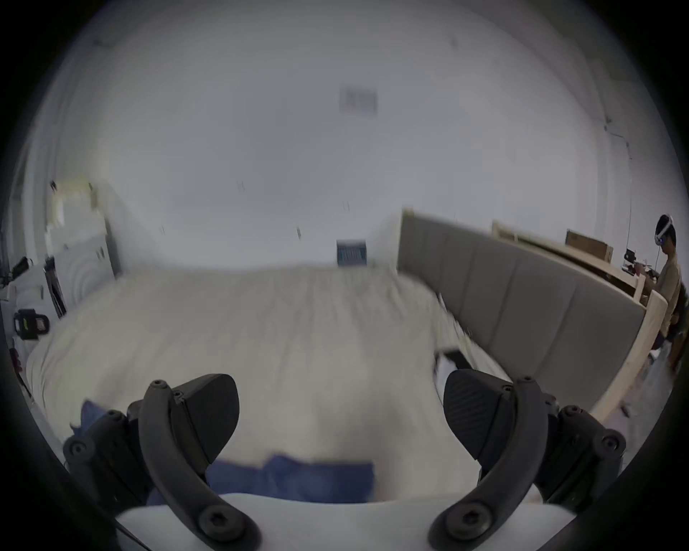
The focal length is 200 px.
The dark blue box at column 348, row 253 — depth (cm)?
about 121.8 cm

